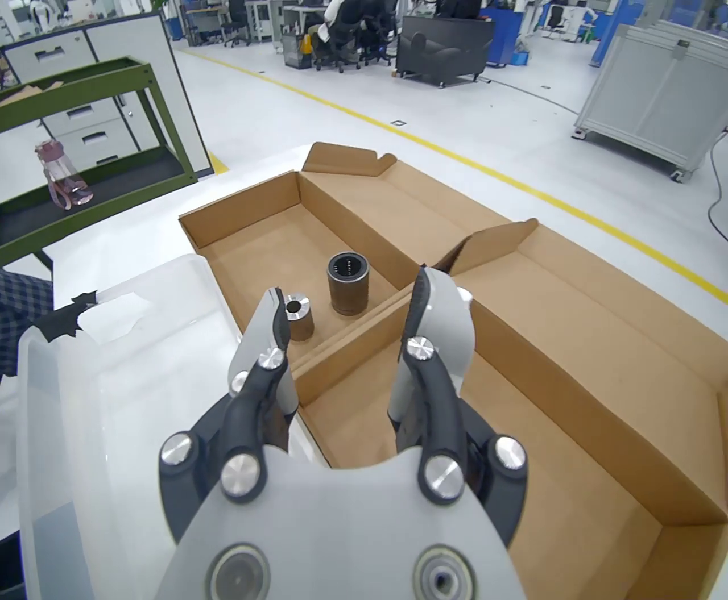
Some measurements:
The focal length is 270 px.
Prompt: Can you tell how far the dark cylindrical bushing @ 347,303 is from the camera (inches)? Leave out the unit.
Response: 13.8

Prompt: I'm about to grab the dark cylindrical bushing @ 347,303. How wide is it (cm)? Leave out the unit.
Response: 4.7

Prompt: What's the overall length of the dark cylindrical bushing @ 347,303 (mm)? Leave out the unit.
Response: 84

